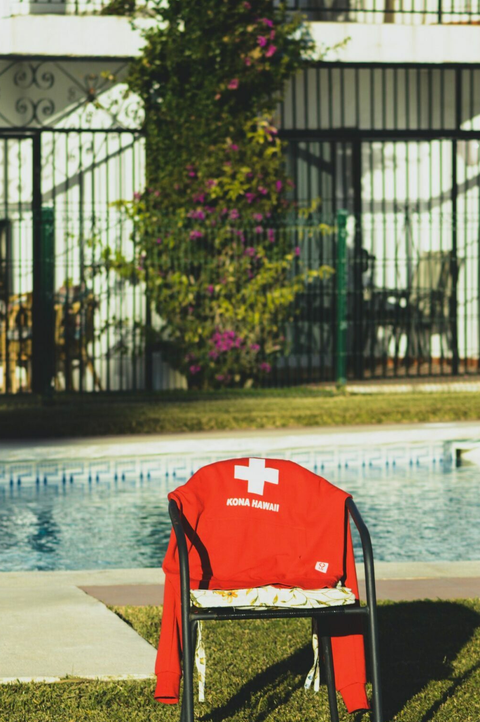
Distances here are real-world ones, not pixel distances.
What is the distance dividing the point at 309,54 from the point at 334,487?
20953mm

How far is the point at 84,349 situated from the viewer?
27.6 m

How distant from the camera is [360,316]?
98.5ft

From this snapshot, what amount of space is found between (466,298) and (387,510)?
14.3 metres

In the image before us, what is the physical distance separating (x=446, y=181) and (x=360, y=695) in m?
26.3

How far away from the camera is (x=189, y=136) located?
26883 mm

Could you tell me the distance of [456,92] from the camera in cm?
3153

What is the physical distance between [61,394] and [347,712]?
1897 centimetres

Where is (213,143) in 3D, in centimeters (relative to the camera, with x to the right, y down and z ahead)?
(-28, -232, 2693)

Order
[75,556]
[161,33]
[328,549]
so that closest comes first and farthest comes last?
[328,549], [75,556], [161,33]

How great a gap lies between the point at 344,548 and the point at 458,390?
20906 millimetres

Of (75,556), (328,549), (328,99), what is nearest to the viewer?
(328,549)

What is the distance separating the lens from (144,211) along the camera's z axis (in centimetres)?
2698

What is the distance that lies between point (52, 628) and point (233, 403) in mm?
15138

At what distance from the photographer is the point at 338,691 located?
7.76 meters

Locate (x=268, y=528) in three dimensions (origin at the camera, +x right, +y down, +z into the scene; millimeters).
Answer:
(80, 476, 7164)

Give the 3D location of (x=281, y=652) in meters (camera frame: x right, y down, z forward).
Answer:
(0.15, 1.04, 9.01)

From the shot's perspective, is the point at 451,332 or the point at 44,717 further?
the point at 451,332

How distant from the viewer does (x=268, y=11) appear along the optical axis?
2706 centimetres

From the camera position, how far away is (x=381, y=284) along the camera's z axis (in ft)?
107

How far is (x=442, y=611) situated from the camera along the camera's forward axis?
10.2 metres

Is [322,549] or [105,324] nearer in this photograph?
[322,549]
